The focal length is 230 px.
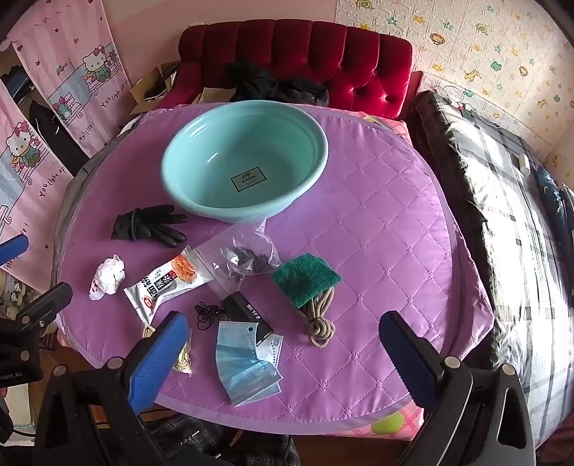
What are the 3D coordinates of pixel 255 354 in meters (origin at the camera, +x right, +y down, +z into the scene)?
(-0.036, 0.140, 0.240)

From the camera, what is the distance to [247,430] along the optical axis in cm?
26.3

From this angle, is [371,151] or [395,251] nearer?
[395,251]

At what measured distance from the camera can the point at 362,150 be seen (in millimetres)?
461

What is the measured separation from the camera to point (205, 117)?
38.9cm

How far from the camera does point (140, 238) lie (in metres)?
0.372

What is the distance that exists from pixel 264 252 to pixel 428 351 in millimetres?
267

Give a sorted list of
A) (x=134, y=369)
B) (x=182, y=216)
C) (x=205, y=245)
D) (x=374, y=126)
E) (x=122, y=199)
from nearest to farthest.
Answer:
(x=134, y=369) → (x=205, y=245) → (x=182, y=216) → (x=122, y=199) → (x=374, y=126)

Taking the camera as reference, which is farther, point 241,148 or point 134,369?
point 241,148

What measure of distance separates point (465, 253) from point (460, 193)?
60.7cm

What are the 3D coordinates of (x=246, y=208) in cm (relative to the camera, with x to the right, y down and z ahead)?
(-5.0, -3.0, 28.4)

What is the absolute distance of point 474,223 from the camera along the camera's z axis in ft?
2.171

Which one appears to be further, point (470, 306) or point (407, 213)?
point (407, 213)

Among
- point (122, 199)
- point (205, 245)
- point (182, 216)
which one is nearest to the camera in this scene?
point (205, 245)

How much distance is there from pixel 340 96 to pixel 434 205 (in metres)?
0.924

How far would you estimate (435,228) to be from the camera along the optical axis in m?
0.368

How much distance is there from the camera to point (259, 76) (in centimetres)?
89.5

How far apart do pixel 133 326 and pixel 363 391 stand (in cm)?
37.1

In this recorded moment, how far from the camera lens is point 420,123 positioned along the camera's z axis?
1.075 metres

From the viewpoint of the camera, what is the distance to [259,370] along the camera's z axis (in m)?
0.252

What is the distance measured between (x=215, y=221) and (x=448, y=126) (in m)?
1.167

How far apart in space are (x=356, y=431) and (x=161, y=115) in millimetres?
835

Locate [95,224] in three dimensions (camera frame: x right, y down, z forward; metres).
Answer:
(-0.416, -0.025, 0.380)
